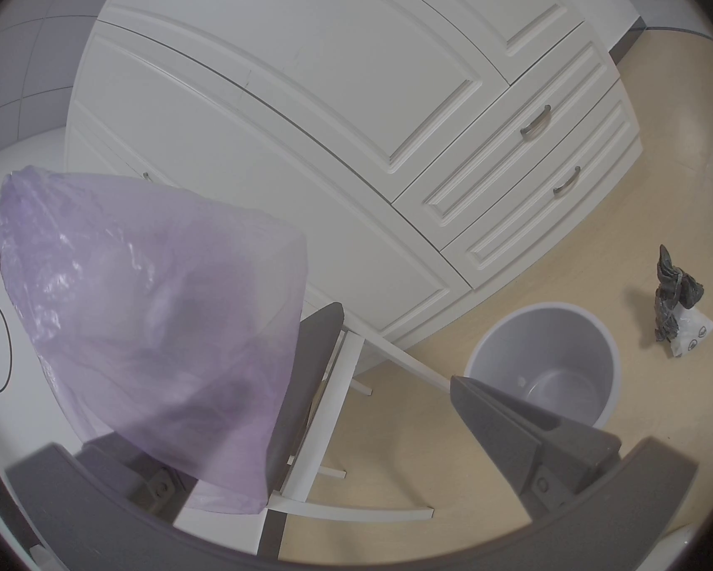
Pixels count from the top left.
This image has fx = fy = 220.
Prompt: the depth at pixel <252, 118>? Reply in plain English.
Response: Looking through the camera, pixel <252, 118> is about 37.9 cm away.

Prompt: Estimate the distance between the camera and pixel <172, 120>. Reply in plain English.
Response: Pixel <172, 120> is at a depth of 36.1 cm.

Prompt: What is the depth value of pixel <503, 338>? Reply in plain English.
Response: From the lens, pixel <503, 338> is about 33.0 cm away.

